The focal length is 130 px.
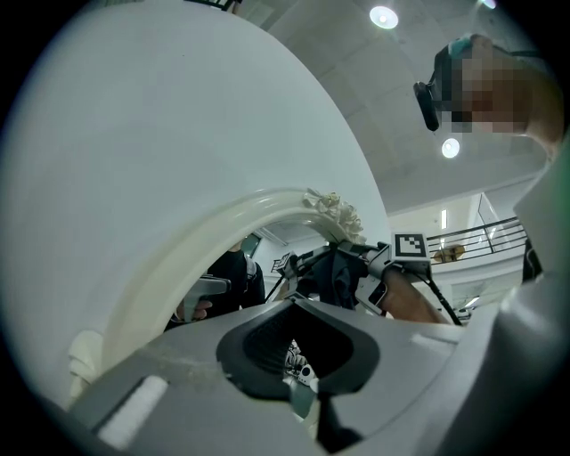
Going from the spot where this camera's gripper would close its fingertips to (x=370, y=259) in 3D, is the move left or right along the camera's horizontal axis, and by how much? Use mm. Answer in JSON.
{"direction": "right", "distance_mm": 146}

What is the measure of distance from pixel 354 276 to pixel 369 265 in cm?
5.5

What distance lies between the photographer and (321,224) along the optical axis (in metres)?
0.301

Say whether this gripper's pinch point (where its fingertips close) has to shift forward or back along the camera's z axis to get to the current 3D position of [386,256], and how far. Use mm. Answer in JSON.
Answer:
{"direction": "forward", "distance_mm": 82}

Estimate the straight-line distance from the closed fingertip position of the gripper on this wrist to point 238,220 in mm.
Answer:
96

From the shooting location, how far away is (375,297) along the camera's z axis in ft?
0.620

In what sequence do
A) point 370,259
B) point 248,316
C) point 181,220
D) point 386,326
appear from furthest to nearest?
point 370,259 → point 181,220 → point 248,316 → point 386,326

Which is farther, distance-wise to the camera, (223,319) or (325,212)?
(325,212)

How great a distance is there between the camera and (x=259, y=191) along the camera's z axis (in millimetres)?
176

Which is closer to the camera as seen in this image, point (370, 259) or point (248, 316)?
point (248, 316)

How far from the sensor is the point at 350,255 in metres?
0.265

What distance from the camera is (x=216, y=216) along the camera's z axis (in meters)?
0.129

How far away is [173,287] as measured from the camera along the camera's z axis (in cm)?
9.0

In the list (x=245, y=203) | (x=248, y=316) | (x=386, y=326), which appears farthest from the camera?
(x=245, y=203)

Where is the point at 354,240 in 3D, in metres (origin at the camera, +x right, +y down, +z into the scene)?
(0.177, 0.026, 0.334)

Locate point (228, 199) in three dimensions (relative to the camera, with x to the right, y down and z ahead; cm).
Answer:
(-6.9, -3.6, 14.6)

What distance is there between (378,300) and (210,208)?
0.276 meters

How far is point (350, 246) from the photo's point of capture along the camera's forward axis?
0.281 m

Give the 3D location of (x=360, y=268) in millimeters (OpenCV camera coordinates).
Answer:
(145, 77, 245)

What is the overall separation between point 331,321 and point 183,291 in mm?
124

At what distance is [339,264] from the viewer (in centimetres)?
27.6

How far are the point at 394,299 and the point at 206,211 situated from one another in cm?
29.9

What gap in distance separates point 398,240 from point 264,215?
22.6 centimetres

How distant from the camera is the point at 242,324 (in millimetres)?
66

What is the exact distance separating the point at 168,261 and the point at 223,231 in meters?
0.060

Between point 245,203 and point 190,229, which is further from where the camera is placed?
point 245,203

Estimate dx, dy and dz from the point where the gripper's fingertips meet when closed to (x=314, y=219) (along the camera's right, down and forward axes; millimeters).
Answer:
(47, -75, 160)
